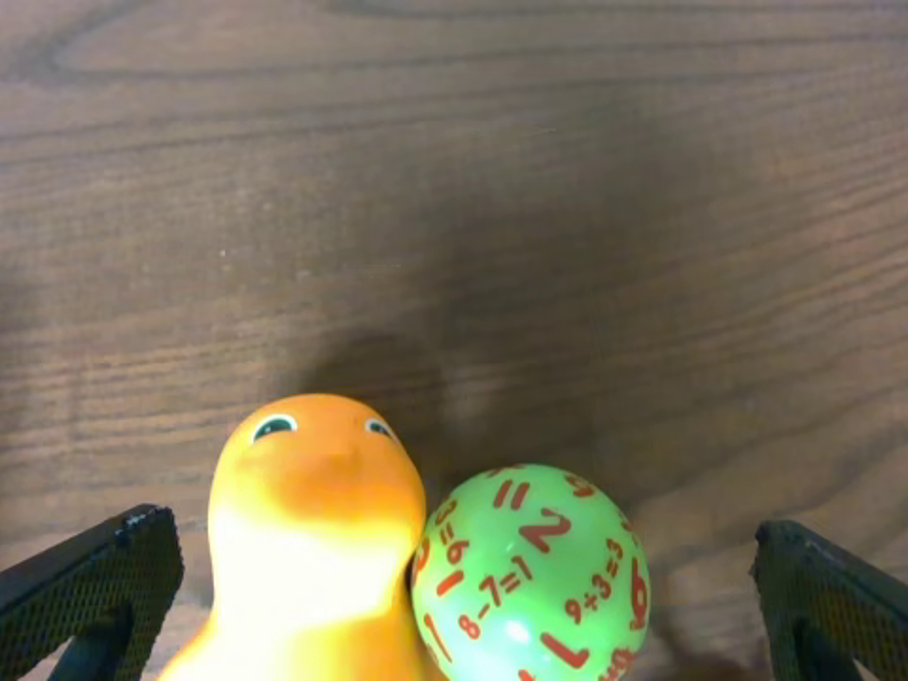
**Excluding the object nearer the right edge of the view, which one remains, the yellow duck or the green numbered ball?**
the yellow duck

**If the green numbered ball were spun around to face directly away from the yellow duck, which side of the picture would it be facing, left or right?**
right

